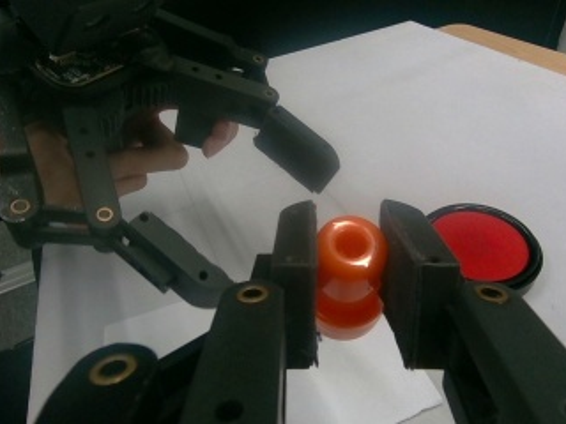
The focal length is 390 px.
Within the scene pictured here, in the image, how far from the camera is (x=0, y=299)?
113.2 cm

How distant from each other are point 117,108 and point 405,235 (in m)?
0.12

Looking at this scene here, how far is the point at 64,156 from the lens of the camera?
0.501ft

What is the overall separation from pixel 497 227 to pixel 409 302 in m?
0.18

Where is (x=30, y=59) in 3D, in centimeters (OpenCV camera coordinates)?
(-8.6, -5.2, 13.8)

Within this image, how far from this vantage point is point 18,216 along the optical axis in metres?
0.12

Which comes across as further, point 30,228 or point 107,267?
point 107,267

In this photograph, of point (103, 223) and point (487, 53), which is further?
point (487, 53)

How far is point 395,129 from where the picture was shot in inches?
13.22

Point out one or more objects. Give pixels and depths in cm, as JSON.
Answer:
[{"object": "orange stamp", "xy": [349, 265], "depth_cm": 8.9}]

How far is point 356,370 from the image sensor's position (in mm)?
181

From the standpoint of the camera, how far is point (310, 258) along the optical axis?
0.08 metres

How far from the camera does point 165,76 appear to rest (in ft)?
0.52

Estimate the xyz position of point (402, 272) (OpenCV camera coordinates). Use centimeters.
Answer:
(2.5, 1.3, 7.9)

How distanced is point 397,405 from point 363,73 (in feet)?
1.19

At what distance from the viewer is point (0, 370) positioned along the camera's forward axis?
0.29 metres

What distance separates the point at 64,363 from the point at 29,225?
12.6 cm

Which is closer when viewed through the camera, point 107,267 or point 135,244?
point 135,244
